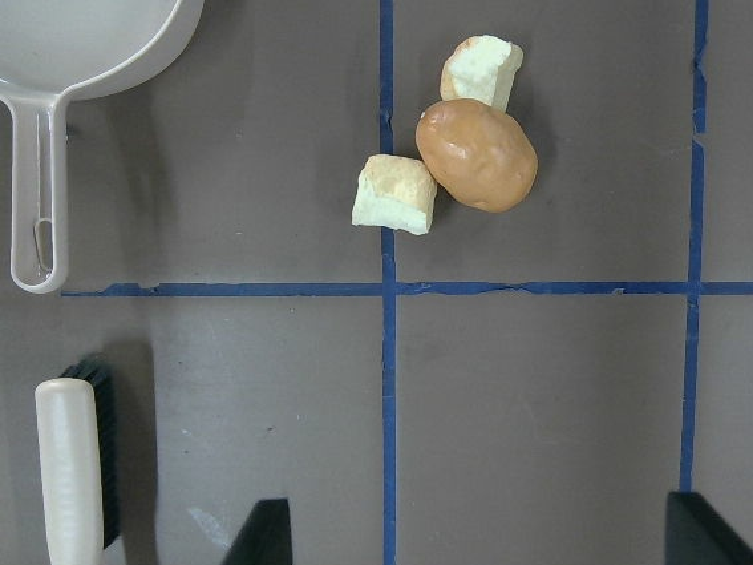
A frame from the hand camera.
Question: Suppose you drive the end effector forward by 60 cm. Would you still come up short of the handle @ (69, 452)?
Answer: Nope.

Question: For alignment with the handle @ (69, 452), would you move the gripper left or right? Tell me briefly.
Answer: The answer is left.

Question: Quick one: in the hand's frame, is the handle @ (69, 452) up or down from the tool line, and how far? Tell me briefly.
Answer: Go 8.6 cm down.

